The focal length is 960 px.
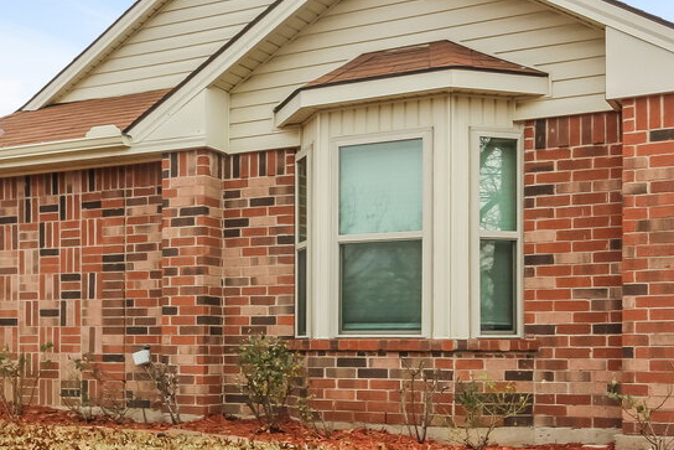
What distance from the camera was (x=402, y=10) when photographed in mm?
8393

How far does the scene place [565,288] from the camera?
7.42 m

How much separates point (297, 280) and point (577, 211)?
265cm

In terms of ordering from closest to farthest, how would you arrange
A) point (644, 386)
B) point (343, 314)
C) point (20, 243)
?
point (644, 386) < point (343, 314) < point (20, 243)

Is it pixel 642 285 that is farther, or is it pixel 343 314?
pixel 343 314

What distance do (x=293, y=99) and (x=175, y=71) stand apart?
13.2 feet

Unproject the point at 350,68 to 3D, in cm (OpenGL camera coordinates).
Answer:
(11, 136, -832)

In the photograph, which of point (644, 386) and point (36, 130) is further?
point (36, 130)

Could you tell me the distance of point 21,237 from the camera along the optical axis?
1048 cm

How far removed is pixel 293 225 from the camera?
8.70 meters

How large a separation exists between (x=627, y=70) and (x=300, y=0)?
9.79 ft

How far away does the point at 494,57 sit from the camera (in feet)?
25.7

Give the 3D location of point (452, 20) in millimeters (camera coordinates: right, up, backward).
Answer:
(995, 1759, -8123)

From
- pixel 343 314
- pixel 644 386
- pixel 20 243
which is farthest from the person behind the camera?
pixel 20 243

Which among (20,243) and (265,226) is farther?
(20,243)

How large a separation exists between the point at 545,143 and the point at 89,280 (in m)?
4.95

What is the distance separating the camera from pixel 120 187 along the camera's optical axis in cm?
982

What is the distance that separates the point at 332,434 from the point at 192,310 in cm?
178

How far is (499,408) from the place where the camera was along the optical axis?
7.48 metres

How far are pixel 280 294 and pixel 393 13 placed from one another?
8.91 feet

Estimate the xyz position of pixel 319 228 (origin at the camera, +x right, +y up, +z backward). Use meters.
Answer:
(-0.15, -0.03, -8.23)

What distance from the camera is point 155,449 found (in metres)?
7.26

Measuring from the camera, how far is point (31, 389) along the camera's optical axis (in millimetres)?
10301
